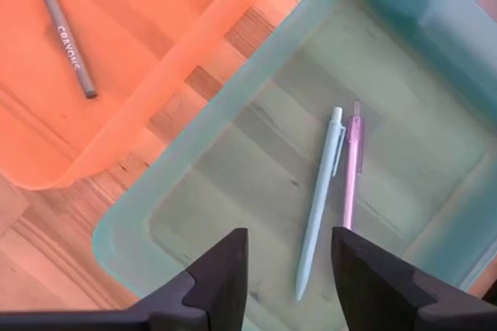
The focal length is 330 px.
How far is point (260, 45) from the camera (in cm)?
24.8
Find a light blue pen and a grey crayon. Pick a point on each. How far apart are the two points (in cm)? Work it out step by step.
Light blue pen: pixel (334, 136), depth ≈ 25.2 cm
Grey crayon: pixel (76, 61), depth ≈ 23.1 cm
Gap in the image plane ≈ 19.3 cm
Depth gap = 25.2 - 23.1 = 2.1 cm
Total distance = sqrt(gap in the image plane^2 + depth gap^2) = sqrt(19.3^2 + 2.1^2) = 19.4 cm
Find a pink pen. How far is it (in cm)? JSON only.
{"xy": [355, 129], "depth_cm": 25.1}
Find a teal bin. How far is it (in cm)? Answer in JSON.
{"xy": [476, 121], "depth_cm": 26.4}
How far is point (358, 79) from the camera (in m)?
0.257
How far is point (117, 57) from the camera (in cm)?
24.2
